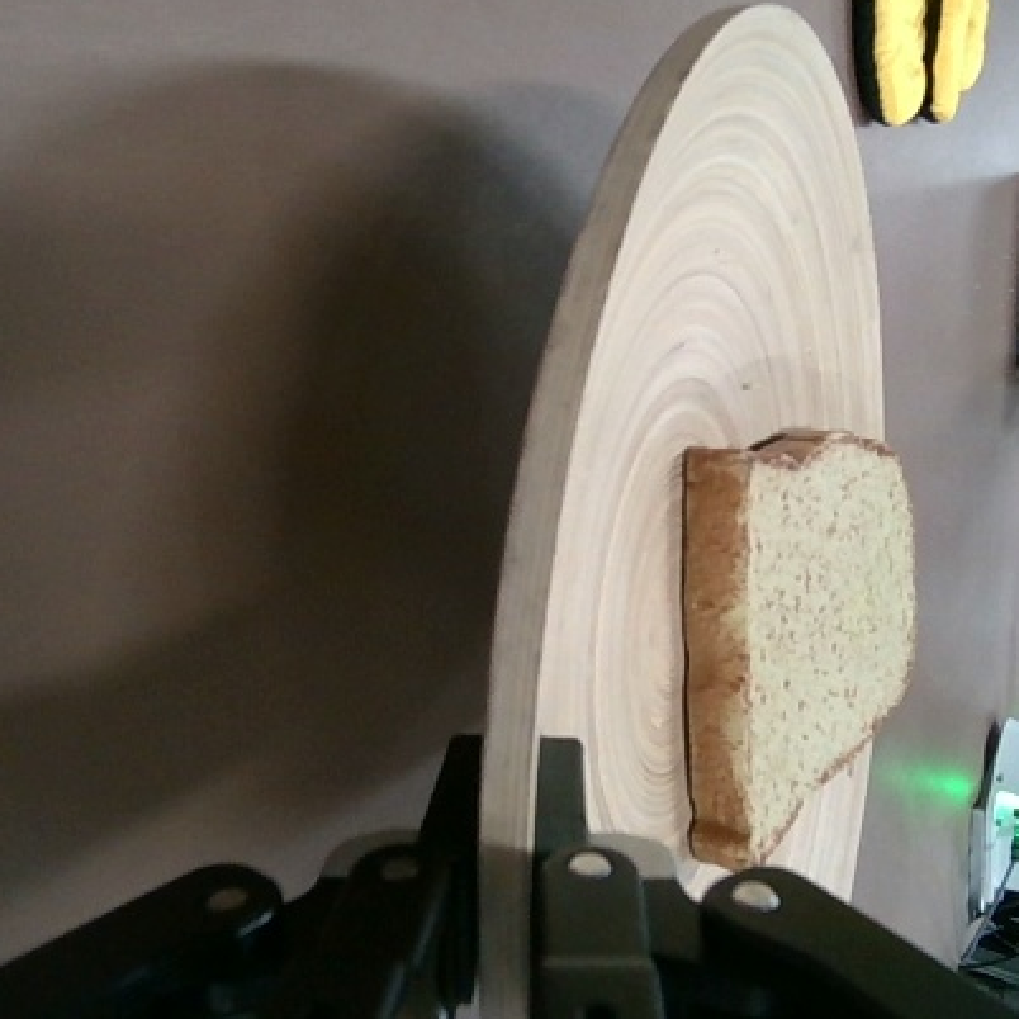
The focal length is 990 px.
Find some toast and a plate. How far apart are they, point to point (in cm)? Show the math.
Toast: at (802, 629), depth ~ 28.1 cm
Plate: at (733, 325), depth ~ 26.7 cm
Difference in the image plane ~ 8.8 cm
Depth difference = 28.1 - 26.7 = 1.4 cm
Total distance = sqrt(difference in the image plane**2 + depth difference**2) = sqrt(8.8**2 + 1.4**2) = 8.9 cm
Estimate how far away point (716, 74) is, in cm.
20.5
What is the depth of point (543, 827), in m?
0.131
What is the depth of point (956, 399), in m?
0.815
